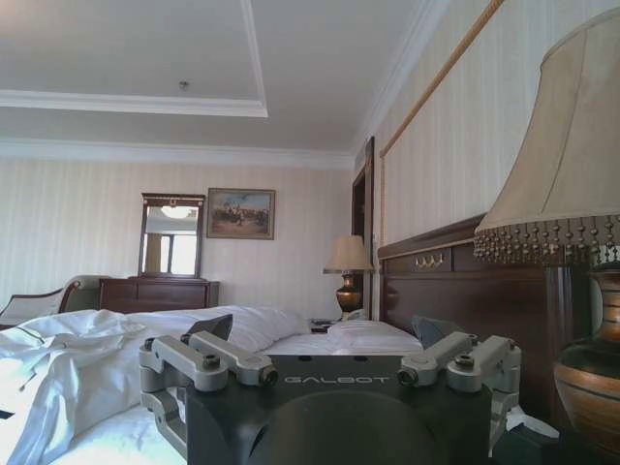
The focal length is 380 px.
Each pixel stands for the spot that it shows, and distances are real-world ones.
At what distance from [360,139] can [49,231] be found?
3.56m

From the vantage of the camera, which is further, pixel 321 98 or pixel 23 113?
pixel 23 113

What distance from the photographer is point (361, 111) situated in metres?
3.39

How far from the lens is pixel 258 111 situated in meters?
3.50

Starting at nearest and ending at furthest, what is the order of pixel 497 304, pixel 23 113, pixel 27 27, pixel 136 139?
pixel 497 304, pixel 27 27, pixel 23 113, pixel 136 139

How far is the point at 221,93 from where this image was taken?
334.1cm

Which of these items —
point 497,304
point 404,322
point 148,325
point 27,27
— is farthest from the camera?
point 27,27

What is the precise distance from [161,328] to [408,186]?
5.143 ft

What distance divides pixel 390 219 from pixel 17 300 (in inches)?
157.21

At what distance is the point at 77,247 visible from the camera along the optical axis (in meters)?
4.21

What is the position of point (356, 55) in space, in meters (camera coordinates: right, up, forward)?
(0.346, 1.220, 2.558)

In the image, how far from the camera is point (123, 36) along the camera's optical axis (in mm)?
2572

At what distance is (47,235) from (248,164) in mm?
2376

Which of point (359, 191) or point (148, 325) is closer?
point (148, 325)

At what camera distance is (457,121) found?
1.59 m

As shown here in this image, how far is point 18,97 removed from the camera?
11.215ft

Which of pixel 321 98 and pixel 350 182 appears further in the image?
pixel 350 182

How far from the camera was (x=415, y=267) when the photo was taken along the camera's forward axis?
6.400ft

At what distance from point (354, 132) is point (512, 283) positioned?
117.73 inches

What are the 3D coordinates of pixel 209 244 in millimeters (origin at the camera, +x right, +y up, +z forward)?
(-1083, -100, 4288)

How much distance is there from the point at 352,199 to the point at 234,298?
1.75 meters

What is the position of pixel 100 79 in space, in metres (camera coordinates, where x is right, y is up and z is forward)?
(-1.722, 1.308, 3.155)

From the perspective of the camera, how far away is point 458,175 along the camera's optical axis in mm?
1562
